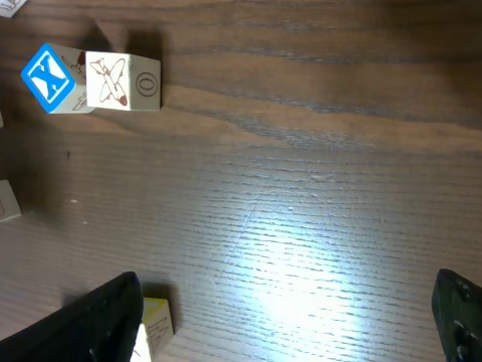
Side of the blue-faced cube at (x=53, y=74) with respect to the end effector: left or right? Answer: In this image, the blue-faced cube at (x=53, y=74) sits on the gripper's left.
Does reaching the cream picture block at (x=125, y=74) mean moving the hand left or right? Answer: With respect to the fingers, the cream picture block at (x=125, y=74) is located on the left.
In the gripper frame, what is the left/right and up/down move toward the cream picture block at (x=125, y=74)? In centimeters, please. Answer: The in-plane displacement from the gripper axis to the cream picture block at (x=125, y=74) amounts to 8.5 centimeters to the left and 5.0 centimeters up.
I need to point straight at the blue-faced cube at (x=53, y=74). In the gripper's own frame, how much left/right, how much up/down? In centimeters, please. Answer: In the gripper's own frame, pointing the fingers straight at the blue-faced cube at (x=53, y=74) calls for a shift of 13.2 centimeters to the left and 4.9 centimeters up.
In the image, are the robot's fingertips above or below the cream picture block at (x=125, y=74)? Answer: The robot's fingertips appear below the cream picture block at (x=125, y=74) in the image.
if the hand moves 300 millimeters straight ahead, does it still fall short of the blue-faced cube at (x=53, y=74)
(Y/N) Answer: N
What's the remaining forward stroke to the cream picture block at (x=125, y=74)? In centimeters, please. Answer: Depth-wise, along the approach, the cream picture block at (x=125, y=74) lies in front of the fingers by 11.0 centimeters.
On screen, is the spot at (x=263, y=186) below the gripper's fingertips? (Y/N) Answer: N.
